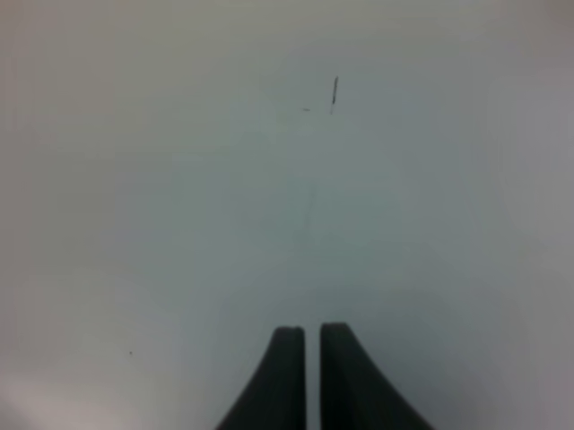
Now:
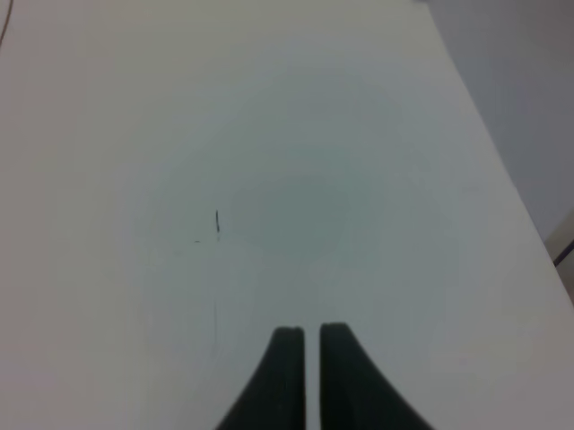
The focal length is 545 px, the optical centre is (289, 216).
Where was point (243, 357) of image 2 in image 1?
[334, 259]
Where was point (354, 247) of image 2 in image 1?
[490, 168]
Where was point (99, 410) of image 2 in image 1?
[176, 271]
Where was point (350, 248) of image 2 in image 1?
[485, 167]
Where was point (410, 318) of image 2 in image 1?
[528, 269]
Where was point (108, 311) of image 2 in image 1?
[205, 167]
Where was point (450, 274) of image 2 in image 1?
out of view
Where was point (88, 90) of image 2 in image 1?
out of view
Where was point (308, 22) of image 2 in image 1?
out of view
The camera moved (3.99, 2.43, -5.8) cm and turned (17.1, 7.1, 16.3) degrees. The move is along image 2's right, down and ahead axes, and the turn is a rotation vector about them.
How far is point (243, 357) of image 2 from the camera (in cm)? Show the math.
Match in image 1: (334, 259)
Lens distortion: small
Without the rotation = (334, 259) rotated by (-17.1, -7.1, -16.3) degrees = (303, 423)
Parallax in y = 423 - 357 = 66 px
Pixels from centre = 423 - 216 = 207 px
Depth = (focal length × move down - pixels from centre × move ahead) / parallax = (545 × 2.43 - 207 × (-5.8)) / 66 = (1324.35 - (-1200.6)) / 66 = 2524.95 / 66 = 38.3 cm
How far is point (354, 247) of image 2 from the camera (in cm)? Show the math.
Match in image 1: (490, 168)
Lens distortion: small
Without the rotation = (490, 168) rotated by (-17.1, -7.1, -16.3) degrees = (419, 285)
Parallax in x = 419 - 354 = 65 px
Pixels from centre = 419 - 289 = 130 px
Depth = (focal length × move right - pixels from centre × move ahead) / parallax = (545 × 3.99 - 130 × (-5.8)) / 65 = (2174.55 - (-754)) / 65 = 2928.55 / 65 = 45.1 cm
